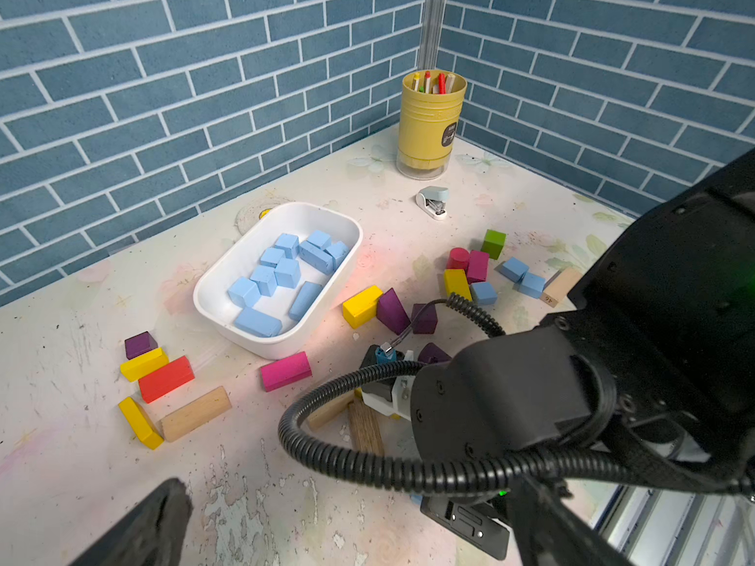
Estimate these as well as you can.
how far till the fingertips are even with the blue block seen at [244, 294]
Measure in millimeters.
348

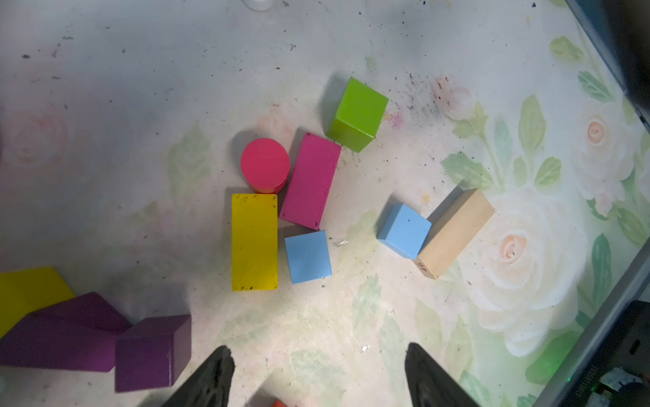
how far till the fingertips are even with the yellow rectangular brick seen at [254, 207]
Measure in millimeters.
72

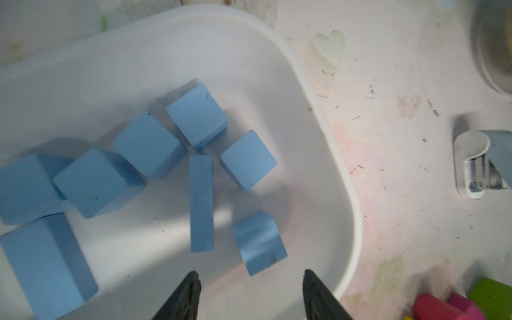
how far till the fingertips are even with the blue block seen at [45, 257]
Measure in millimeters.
17

